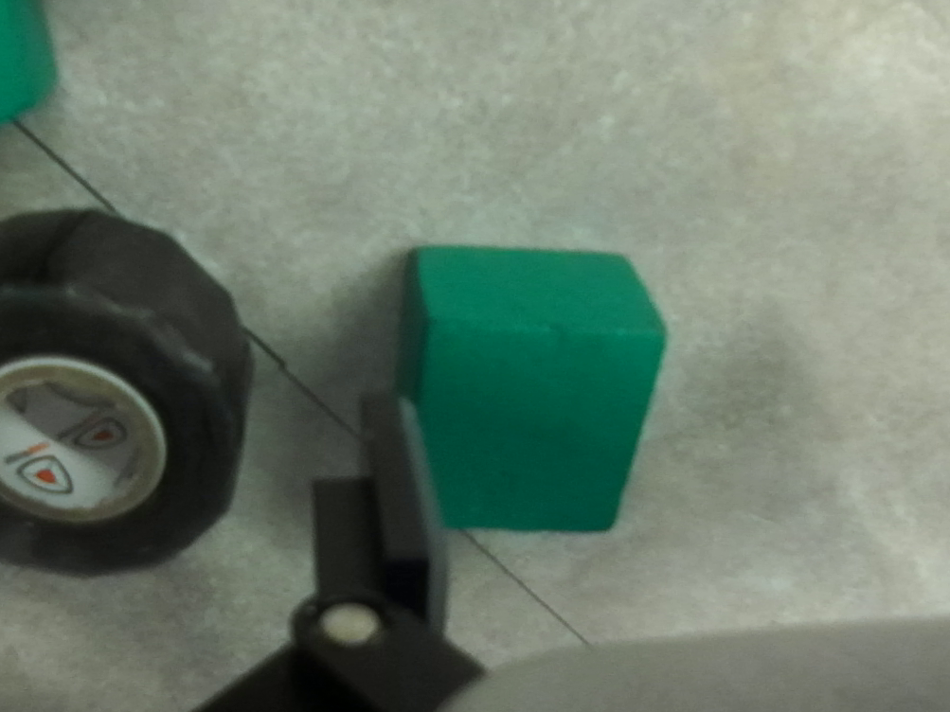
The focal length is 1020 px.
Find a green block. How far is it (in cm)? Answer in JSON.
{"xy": [534, 324], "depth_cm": 14.9}
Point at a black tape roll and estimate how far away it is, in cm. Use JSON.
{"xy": [80, 352], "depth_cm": 14.5}
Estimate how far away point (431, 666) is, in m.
0.100
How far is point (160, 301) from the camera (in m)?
0.147
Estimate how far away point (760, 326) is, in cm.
17.9
